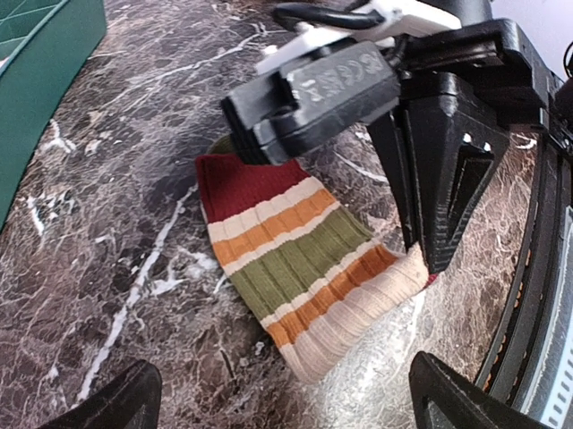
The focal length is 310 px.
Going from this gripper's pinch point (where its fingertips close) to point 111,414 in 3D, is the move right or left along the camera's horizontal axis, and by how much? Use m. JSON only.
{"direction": "left", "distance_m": 0.044}

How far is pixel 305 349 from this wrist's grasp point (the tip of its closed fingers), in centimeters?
4.6

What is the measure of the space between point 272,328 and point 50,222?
17.1cm

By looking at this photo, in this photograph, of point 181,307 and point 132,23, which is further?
point 132,23

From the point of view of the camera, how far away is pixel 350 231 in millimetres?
176

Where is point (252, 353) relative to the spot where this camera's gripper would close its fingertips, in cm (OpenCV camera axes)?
(-1.7, 2.6, 7.0)

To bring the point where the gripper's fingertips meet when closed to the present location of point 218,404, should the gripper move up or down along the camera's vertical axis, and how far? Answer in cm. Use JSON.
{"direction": "down", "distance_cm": 5.2}

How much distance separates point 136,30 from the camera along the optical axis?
285mm

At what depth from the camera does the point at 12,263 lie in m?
0.161

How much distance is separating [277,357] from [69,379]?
0.129m

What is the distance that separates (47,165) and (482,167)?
295 millimetres

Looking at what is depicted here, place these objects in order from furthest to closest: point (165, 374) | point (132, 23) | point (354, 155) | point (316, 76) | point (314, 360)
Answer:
point (132, 23) → point (354, 155) → point (165, 374) → point (314, 360) → point (316, 76)

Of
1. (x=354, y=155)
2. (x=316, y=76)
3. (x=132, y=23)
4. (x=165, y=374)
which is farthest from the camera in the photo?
(x=132, y=23)

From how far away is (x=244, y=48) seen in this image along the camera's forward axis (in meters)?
0.278

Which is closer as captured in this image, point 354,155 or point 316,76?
point 316,76

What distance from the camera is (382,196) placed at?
0.708 feet

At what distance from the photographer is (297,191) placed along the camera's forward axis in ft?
0.639

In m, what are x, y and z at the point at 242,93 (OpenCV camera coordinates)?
(-0.009, -0.031, 0.074)

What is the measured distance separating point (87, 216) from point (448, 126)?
215mm

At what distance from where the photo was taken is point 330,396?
153 millimetres

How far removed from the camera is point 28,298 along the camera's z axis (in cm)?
15.4

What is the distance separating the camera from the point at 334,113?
0.076 m

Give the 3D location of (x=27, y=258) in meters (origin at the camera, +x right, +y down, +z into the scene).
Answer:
(-0.177, 0.030, 0.165)

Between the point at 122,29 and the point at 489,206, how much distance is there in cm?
43.1

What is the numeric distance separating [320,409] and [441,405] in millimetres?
103

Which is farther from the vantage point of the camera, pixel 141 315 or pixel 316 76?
pixel 141 315

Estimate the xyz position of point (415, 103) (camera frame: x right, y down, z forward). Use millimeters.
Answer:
(53, -44, 106)
